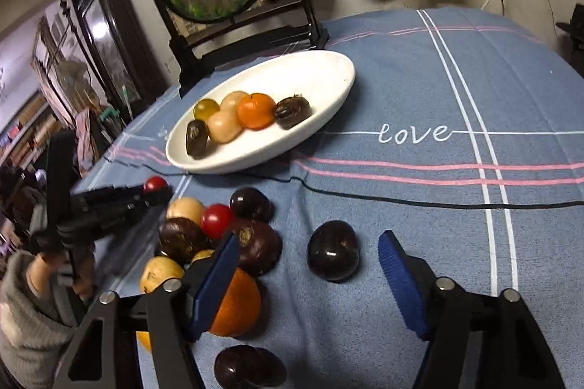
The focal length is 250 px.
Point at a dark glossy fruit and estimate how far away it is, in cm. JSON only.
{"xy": [333, 250], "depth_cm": 13.0}
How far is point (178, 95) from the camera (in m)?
0.539
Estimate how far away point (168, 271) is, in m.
0.147
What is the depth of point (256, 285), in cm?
13.8
